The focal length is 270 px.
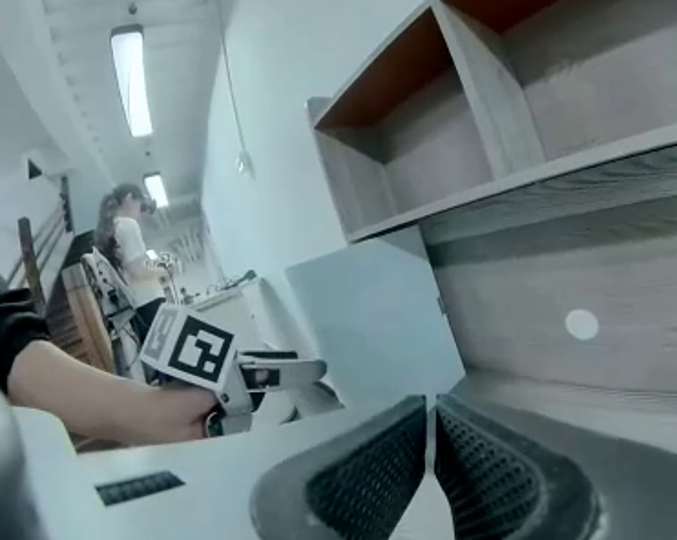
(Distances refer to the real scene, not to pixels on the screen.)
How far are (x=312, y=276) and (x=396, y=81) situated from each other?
320 millimetres

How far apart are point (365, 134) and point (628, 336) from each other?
57.7 centimetres

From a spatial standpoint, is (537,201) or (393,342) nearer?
(537,201)

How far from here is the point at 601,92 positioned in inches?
7.17

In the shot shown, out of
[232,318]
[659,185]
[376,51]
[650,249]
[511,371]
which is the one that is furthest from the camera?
[232,318]

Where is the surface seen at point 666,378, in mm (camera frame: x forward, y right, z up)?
(185, 419, -159)

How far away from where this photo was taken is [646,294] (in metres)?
0.199

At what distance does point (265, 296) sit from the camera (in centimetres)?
209.6

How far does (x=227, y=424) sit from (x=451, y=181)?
45.5 cm

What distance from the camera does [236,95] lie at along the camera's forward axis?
1.359 metres

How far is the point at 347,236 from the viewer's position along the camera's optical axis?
1.624ft

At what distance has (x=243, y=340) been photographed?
59.48 inches

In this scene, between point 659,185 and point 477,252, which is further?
point 477,252

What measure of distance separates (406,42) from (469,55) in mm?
102

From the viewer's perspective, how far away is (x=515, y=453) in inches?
2.26

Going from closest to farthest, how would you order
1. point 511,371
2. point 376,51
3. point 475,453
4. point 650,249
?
point 475,453 < point 650,249 < point 376,51 < point 511,371

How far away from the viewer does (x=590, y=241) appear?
0.250 meters

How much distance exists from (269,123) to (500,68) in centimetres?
98.6

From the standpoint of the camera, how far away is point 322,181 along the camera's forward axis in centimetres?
80.6

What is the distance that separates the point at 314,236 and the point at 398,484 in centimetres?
91.5

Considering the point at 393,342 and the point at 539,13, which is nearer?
the point at 539,13

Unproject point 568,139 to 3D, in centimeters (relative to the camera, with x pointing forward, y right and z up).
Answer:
(23.6, 26.7, 16.4)

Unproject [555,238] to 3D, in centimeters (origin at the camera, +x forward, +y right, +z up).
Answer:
(29.1, 28.6, 4.3)
